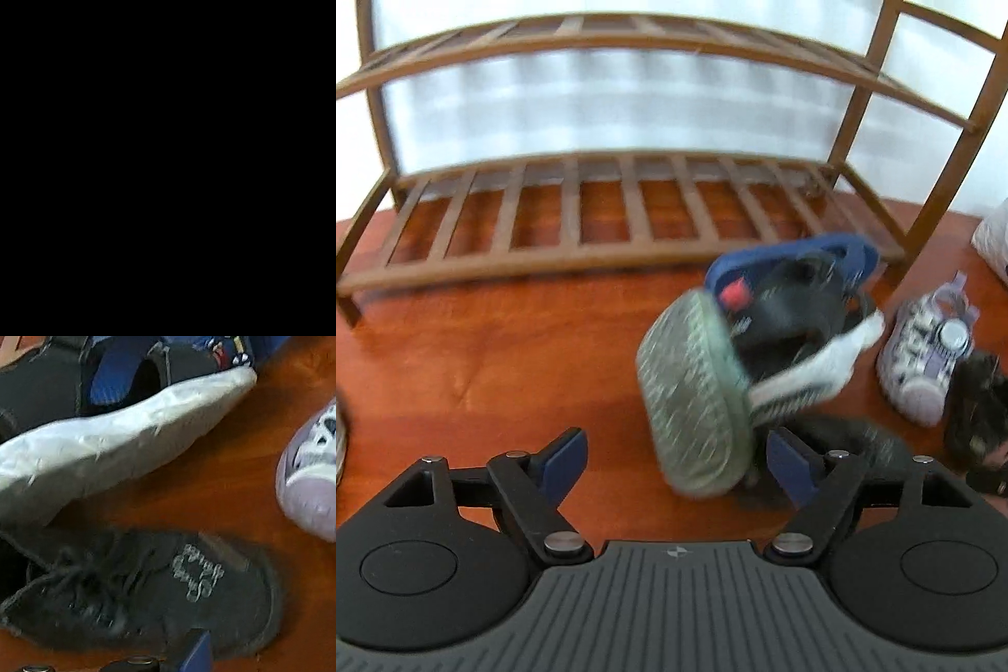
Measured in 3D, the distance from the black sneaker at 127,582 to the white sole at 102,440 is 75 mm.
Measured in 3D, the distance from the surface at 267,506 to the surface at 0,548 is 168 mm.
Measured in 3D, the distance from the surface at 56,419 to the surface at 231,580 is 126 mm.
